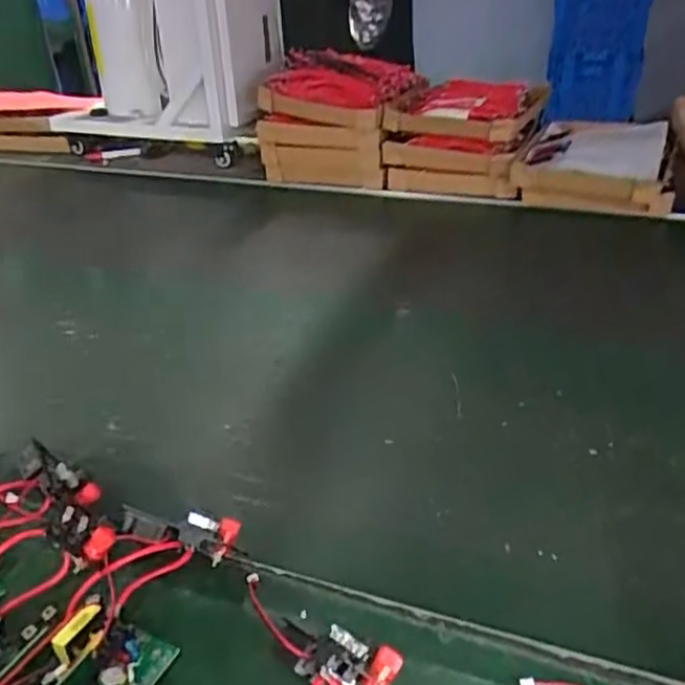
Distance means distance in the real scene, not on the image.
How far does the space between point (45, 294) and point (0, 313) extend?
0.08m

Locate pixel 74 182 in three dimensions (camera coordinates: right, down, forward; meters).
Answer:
(-0.572, -0.341, 1.476)

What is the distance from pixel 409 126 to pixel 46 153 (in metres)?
0.88

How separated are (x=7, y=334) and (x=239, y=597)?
65.8cm

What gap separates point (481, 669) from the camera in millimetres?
447

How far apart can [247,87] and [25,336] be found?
0.56 m

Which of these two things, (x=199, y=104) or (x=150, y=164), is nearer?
(x=199, y=104)

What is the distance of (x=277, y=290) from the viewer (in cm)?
98.7

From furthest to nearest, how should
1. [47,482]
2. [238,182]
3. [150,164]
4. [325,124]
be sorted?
1. [150,164]
2. [238,182]
3. [325,124]
4. [47,482]

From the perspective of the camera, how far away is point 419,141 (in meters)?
1.08

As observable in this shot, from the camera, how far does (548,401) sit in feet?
2.19

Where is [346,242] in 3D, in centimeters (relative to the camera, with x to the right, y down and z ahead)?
(0.5, -14.5, 100.1)

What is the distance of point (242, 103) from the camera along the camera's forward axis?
1209 mm

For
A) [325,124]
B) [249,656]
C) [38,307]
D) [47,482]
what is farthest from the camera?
[325,124]

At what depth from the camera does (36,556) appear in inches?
22.01

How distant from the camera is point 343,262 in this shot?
1001 millimetres

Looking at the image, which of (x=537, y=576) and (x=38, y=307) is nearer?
(x=537, y=576)

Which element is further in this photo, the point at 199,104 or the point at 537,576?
the point at 199,104

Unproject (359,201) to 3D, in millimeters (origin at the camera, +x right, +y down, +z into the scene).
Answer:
(29, -238, 1167)

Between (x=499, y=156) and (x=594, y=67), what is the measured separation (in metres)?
1.59

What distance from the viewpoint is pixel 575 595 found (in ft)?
1.66

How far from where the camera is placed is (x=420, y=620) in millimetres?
482

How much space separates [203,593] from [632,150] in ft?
3.21
